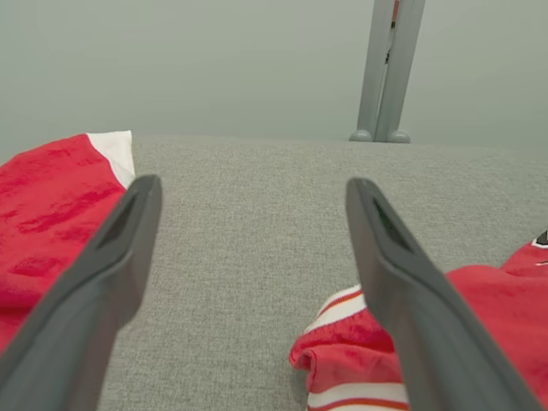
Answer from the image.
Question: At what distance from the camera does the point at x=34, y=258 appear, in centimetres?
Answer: 23.3 centimetres

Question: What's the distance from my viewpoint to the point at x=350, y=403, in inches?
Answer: 8.2 inches

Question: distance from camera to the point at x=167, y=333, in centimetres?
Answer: 24.5 centimetres

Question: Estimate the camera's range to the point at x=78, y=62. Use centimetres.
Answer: 69.6 centimetres

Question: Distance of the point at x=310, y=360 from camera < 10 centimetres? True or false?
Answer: False

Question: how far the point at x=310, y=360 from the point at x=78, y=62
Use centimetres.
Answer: 67.0 centimetres

